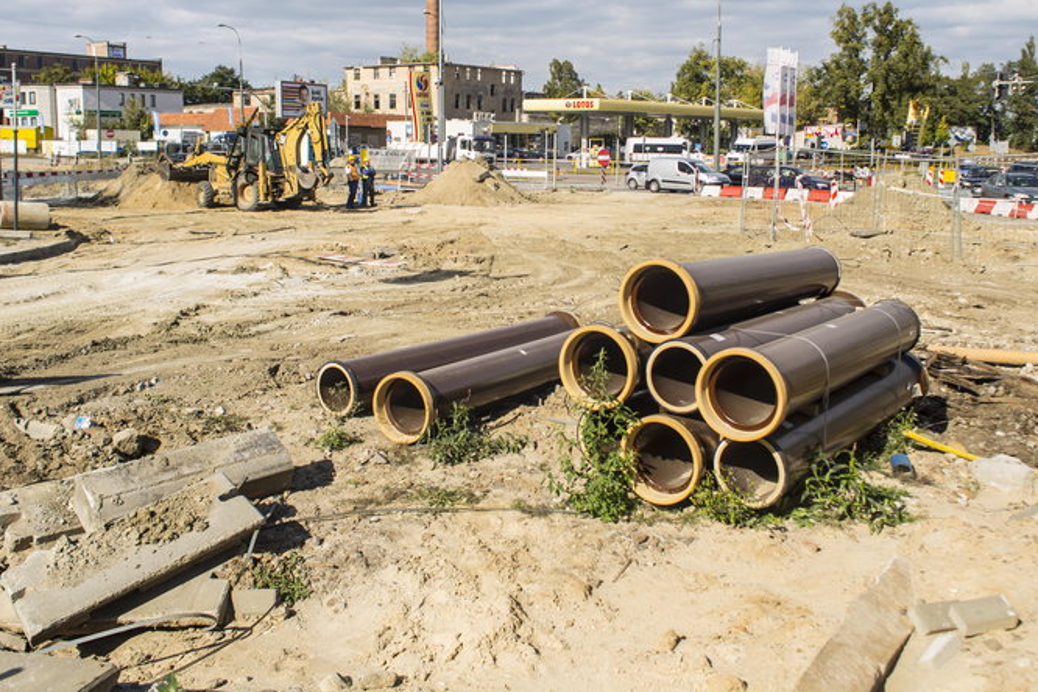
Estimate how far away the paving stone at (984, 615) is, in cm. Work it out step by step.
Opposite edges: (952, 621), (1016, 611)
Real size ≈ 30.9 cm
Size in pixels = √((1016 - 952)² + (621 - 611)²) = 65 px
Focal length ≈ 870 px
Distance from the camera = focal length · real size / size in pixels = 870 · 30.9 / 65 = 413.6 cm
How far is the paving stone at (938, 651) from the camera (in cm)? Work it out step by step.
Opposite edges: (953, 630), (931, 667)
Real size ≈ 20.0 cm
Size in pixels = √((953 - 931)² + (667 - 630)²) = 43 px
Distance from the camera = focal length · real size / size in pixels = 870 · 20.0 / 43 = 404.7 cm
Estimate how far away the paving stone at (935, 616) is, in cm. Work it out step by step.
Opposite edges: (910, 618), (952, 618)
Real size ≈ 20.4 cm
Size in pixels = 952 - 910 = 42 px
Distance from the camera = focal length · real size / size in pixels = 870 · 20.4 / 42 = 422.6 cm
